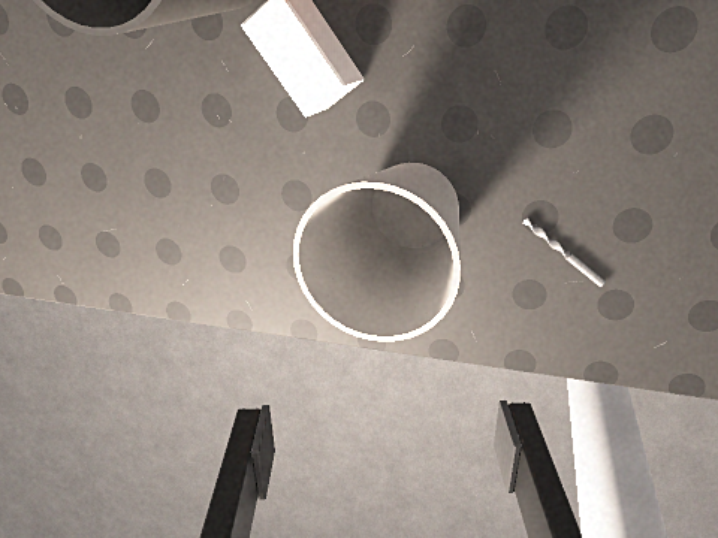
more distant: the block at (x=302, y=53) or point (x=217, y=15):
Point (x=217, y=15).
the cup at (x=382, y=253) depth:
33.7 cm.
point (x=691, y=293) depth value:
31.3 cm.
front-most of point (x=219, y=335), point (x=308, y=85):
Point (x=308, y=85).
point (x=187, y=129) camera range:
36.6 cm.
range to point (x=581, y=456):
69.1 cm.
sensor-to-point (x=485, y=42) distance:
29.3 cm.
